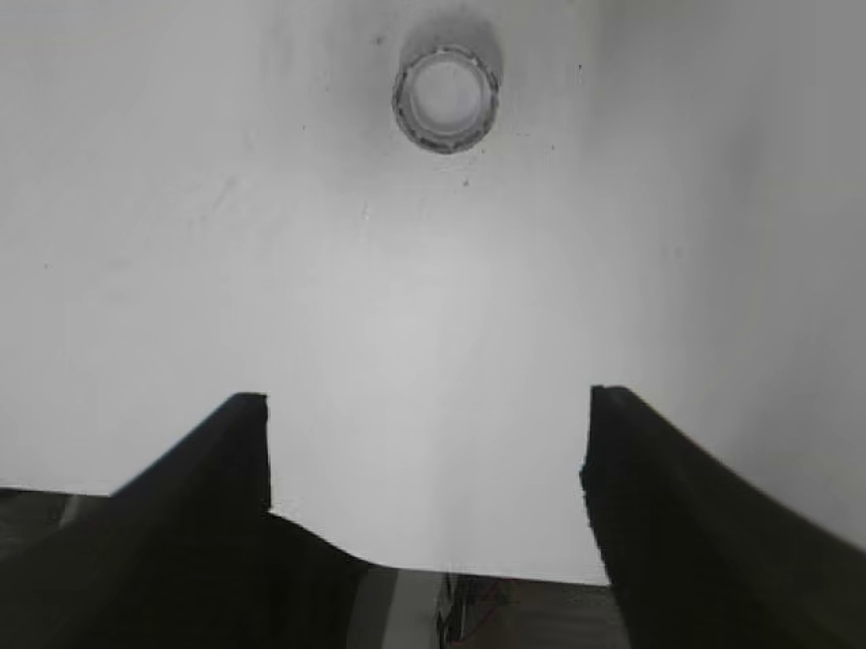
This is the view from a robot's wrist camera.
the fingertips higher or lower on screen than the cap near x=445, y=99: lower
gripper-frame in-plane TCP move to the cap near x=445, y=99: right 7 mm, then up 46 mm
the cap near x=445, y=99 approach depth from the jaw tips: 100 mm
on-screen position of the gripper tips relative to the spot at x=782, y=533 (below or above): above
